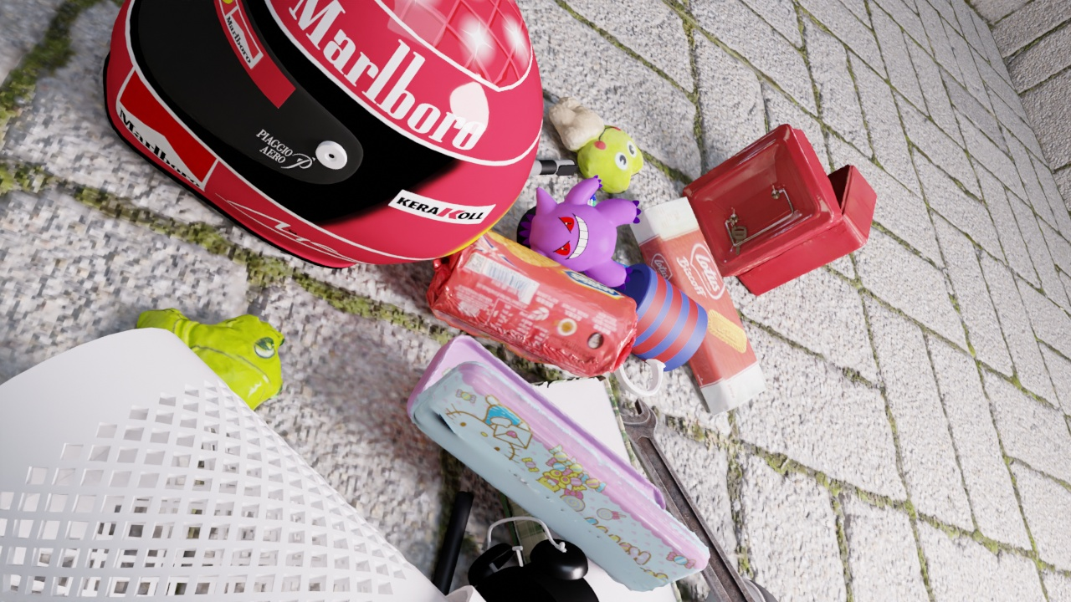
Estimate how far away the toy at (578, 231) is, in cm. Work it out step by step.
Opposite edges: (519, 222), (626, 277)
Real size ~ 10.1 cm
Size in pixels = sqrt((626 - 519)**2 + (277 - 222)**2) = 120 px
Focal length ~ 770 px
Distance = focal length * real size / size in pixels = 770 * 10.1 / 120 = 64.8 cm
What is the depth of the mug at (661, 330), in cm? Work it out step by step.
Opposite edges: (644, 264), (644, 396)
Real size ~ 12.3 cm
Size in pixels = 396 - 264 = 132 px
Distance = focal length * real size / size in pixels = 770 * 12.3 / 132 = 71.8 cm
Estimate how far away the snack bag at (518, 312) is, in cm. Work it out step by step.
Opposite edges: (433, 262), (630, 351)
Real size ~ 17.0 cm
Size in pixels = sqrt((630 - 433)**2 + (351 - 262)**2) = 216 px
Distance = focal length * real size / size in pixels = 770 * 17.0 / 216 = 60.6 cm
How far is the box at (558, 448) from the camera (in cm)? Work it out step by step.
Opposite edges: (427, 366), (695, 573)
Real size ~ 22.7 cm
Size in pixels = sqrt((695 - 427)**2 + (573 - 366)**2) = 339 px
Distance = focal length * real size / size in pixels = 770 * 22.7 / 339 = 51.6 cm
